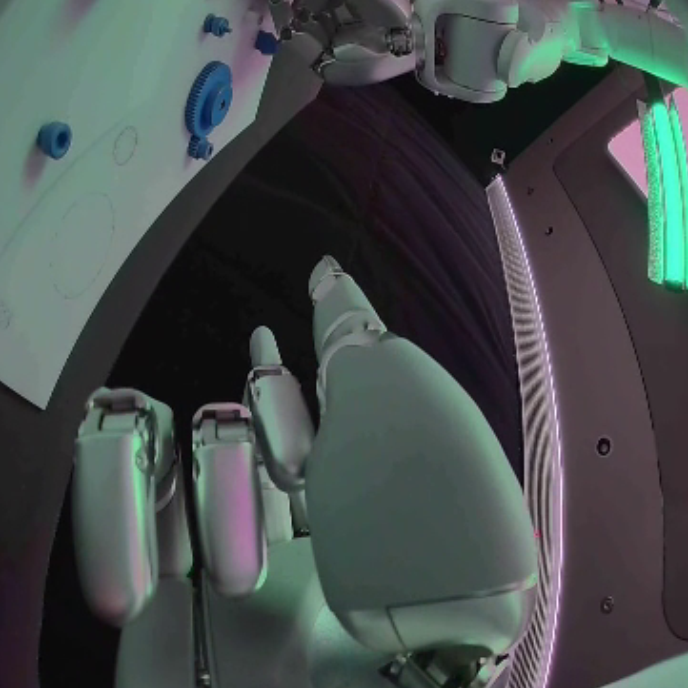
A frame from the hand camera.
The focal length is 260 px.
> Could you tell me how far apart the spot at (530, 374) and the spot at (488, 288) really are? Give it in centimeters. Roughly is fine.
About 51 cm
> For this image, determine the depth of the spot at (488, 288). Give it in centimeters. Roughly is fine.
About 154 cm
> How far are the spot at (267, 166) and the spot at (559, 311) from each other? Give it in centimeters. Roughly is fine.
About 177 cm
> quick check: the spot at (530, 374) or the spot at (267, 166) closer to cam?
The spot at (267, 166)
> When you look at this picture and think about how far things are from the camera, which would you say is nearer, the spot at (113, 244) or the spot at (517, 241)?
The spot at (113, 244)
